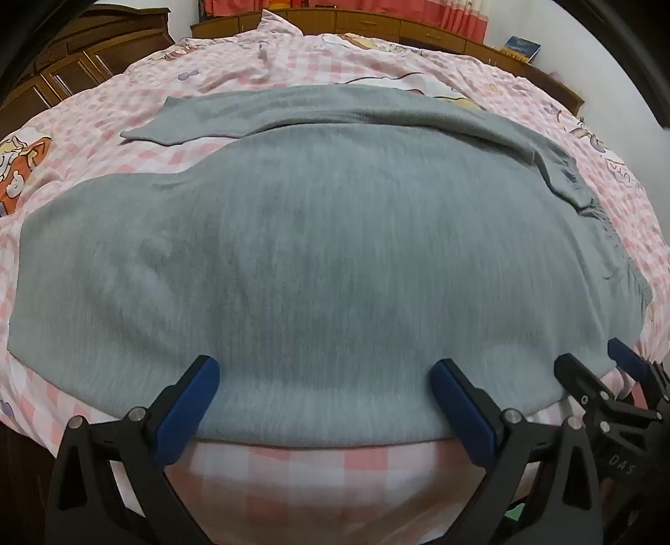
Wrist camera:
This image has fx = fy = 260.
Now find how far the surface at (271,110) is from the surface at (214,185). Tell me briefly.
The surface at (214,185) and the surface at (271,110) sit about 16.5 centimetres from each other.
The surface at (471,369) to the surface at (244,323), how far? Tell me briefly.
As the crow flies, the surface at (471,369) to the surface at (244,323) is 9.8 centimetres.
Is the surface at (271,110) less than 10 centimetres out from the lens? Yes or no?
no
